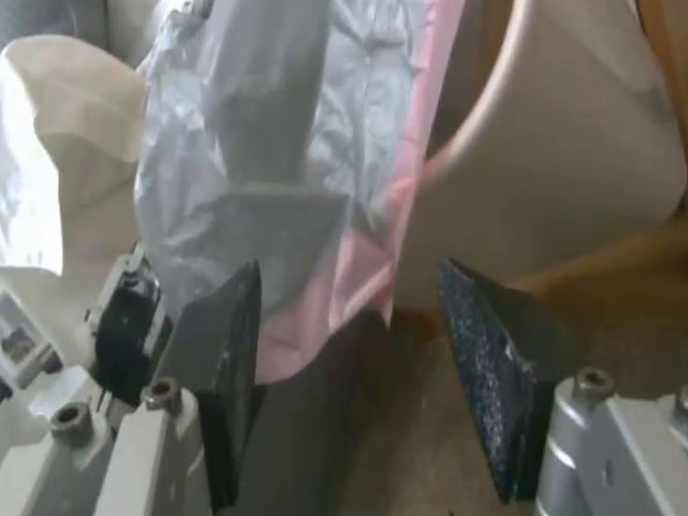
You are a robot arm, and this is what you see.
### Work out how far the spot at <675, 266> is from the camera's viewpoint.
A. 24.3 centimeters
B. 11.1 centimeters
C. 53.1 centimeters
C.

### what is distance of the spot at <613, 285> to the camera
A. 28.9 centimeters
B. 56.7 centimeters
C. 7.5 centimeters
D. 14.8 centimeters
B.

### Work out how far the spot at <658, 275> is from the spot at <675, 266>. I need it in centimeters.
1.8 centimeters

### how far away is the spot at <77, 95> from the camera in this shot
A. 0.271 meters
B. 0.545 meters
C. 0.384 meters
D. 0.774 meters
C.

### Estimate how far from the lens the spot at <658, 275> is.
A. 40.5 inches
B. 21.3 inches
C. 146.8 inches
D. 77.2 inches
B.

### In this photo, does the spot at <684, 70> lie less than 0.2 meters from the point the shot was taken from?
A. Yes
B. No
B.

